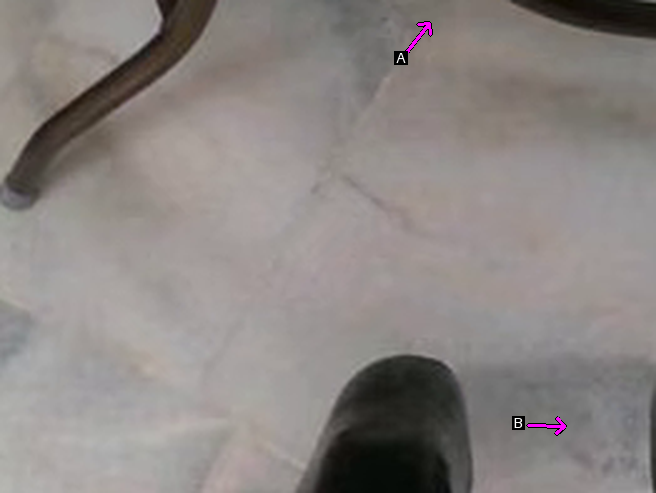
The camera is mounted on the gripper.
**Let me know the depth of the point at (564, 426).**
652 mm.

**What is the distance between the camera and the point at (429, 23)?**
769 mm.

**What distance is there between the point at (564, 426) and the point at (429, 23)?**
318 mm.

